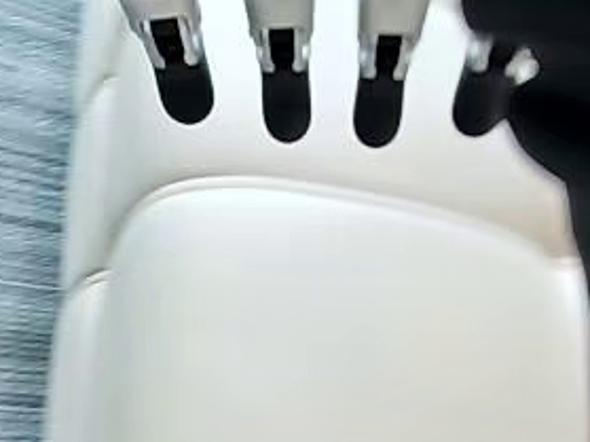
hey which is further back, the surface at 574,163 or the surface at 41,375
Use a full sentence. For the surface at 574,163 versus the surface at 41,375, the deeper object is the surface at 41,375.
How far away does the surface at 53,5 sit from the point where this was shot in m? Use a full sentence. Judging by eye, the surface at 53,5 is 0.797 meters from the camera.
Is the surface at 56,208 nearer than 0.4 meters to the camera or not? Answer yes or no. no
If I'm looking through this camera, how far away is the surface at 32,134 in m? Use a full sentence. The surface at 32,134 lies at roughly 0.732 meters from the camera.
